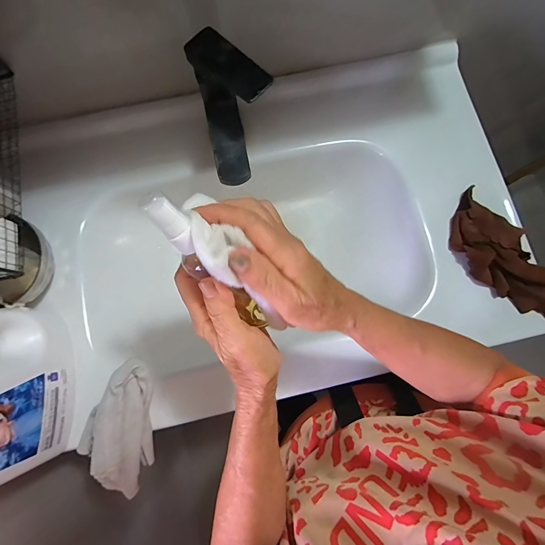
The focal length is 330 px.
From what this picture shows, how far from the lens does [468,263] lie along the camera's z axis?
1.498 ft

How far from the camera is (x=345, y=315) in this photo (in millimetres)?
248

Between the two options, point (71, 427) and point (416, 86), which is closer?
point (71, 427)

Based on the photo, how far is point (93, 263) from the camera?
496 mm

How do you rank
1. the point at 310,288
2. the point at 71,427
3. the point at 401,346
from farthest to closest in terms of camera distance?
1. the point at 71,427
2. the point at 401,346
3. the point at 310,288

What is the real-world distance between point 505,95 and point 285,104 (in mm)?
1045

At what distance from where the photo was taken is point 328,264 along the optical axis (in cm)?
58.5

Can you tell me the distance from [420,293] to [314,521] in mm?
350

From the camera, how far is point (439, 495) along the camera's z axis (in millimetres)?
242

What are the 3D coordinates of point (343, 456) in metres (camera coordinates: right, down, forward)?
(0.074, 0.191, 0.347)

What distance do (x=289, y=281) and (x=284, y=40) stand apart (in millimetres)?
470

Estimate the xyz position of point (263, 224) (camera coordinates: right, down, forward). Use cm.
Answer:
(-0.6, -3.4, 22.3)

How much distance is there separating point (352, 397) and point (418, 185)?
0.33 m

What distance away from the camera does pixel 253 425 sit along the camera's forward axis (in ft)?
0.88

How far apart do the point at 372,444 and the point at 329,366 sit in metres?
0.15

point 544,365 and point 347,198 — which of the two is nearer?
point 347,198

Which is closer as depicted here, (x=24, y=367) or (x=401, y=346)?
(x=401, y=346)

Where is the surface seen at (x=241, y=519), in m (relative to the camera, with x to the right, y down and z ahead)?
(-0.025, 0.202, 0.279)

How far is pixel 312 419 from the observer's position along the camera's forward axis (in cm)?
42.9

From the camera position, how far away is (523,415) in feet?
0.83

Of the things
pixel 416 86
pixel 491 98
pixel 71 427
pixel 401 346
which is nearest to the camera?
pixel 401 346

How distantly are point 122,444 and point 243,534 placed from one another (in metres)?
0.20

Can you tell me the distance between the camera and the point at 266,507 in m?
0.29
